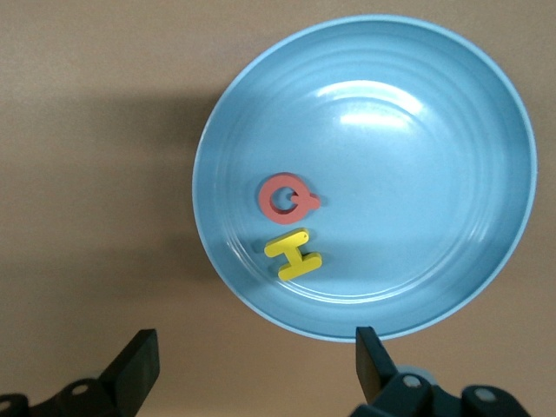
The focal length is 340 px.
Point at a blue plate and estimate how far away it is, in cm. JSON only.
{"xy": [400, 125], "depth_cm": 20.1}
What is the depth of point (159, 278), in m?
0.246
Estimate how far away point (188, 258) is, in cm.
24.0
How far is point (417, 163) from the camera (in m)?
0.208
